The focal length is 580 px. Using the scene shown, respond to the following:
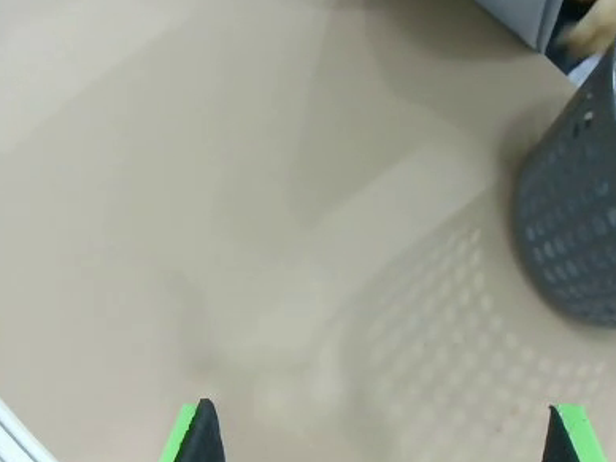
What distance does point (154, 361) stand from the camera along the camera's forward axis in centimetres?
43.3

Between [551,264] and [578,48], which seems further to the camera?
[578,48]

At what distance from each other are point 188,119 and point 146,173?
5.9 centimetres

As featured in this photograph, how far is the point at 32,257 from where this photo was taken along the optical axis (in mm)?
442

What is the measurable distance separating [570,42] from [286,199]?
1.092ft

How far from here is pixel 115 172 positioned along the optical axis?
46.8cm

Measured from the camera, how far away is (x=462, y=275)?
1.567ft

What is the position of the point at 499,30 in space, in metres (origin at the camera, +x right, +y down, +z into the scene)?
(0.192, -0.209, 0.551)

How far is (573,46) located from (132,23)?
436 mm

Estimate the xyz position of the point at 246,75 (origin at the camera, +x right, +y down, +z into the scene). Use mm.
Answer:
(-57, -138, 504)

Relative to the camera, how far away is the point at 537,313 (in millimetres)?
476

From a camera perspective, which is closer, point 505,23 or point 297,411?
point 297,411

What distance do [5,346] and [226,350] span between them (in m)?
0.185

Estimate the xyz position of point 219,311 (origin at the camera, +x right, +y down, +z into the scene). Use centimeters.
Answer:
(-7.0, 6.3, 44.8)

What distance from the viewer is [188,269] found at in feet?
1.491

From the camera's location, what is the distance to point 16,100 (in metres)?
0.476

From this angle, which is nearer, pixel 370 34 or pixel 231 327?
pixel 231 327

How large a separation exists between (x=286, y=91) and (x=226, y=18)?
0.097 meters

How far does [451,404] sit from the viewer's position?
1.472 feet

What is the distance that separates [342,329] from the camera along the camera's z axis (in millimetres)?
455

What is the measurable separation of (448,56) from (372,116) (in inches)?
4.21
